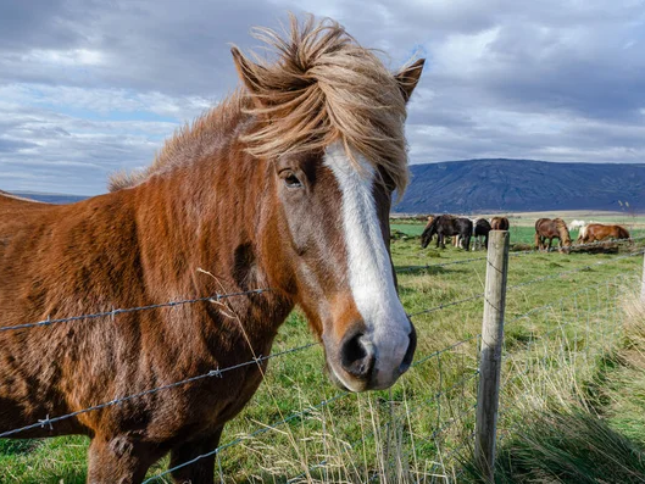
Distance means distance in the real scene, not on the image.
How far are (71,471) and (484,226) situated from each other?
102 ft

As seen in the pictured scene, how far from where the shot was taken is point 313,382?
5.54m

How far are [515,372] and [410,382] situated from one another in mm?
1091

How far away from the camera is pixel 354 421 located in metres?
4.62

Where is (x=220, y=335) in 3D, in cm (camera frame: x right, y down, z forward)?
(-52, 48, 241)

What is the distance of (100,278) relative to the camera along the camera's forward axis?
2.47 metres

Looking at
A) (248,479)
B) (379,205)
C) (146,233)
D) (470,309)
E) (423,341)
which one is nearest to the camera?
(379,205)

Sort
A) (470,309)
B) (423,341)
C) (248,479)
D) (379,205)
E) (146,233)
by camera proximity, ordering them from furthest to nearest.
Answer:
(470,309), (423,341), (248,479), (146,233), (379,205)

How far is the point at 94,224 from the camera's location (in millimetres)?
2665

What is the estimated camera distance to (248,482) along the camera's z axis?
12.0ft

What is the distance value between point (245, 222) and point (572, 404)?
3.34 m

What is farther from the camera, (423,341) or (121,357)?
(423,341)

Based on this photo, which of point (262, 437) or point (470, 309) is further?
point (470, 309)

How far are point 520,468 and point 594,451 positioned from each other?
1.73 feet

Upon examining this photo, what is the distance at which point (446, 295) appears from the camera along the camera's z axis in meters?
11.1

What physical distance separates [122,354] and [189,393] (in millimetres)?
380

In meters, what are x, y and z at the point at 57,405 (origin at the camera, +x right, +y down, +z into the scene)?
(-1.36, 0.84, 2.44)

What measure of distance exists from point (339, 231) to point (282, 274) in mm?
465

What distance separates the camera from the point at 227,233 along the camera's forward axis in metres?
2.47

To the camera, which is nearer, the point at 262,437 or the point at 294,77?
the point at 294,77

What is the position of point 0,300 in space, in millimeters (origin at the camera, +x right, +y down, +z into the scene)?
(-1691, 307, 2498)

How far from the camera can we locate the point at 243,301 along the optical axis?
244 cm

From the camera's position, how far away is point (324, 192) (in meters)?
2.06
